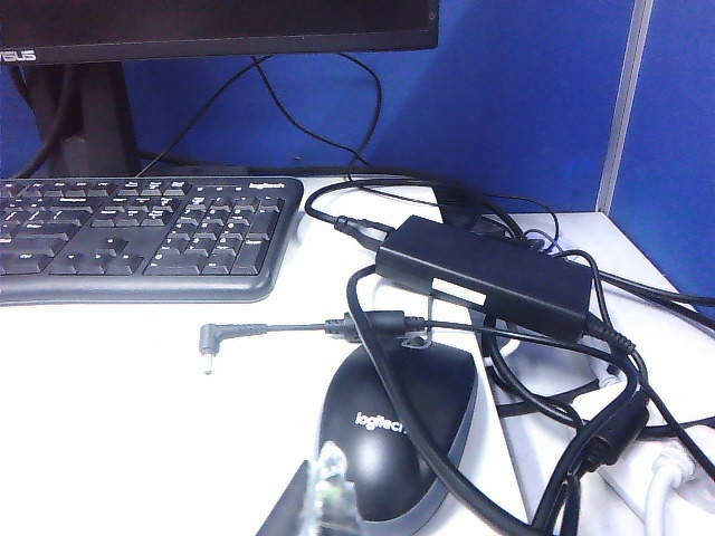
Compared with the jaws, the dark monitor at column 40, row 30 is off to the left.
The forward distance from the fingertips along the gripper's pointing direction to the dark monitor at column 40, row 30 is 34 centimeters.
